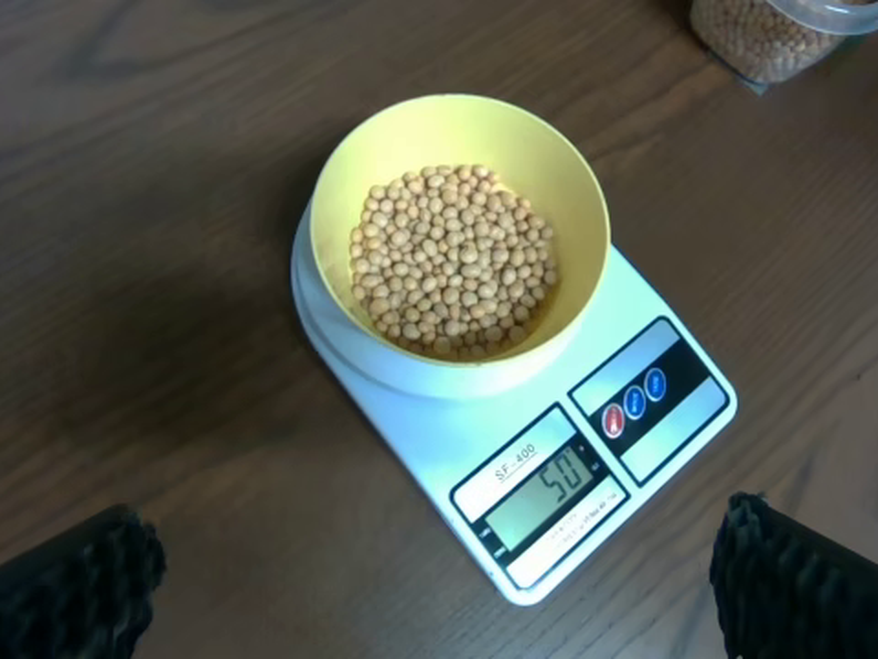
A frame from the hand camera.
> Which gripper-frame move puts the fingers right at the pale yellow bowl near <454, 129> (centimeters)? Tell me briefly.
The pale yellow bowl near <454, 129> is 0.7 centimeters right, 3.6 centimeters up and 20.9 centimeters forward.
> What is the forward (approach-axis) distance from the jaw tips to the white scale near <538, 460> (centimeters)? Tell me briefly.
About 14.6 centimeters.
> lateral offset of the white scale near <538, 460> from the gripper fingers (centimeters)? Tell me briefly.
4.6 centimeters right, more or less.
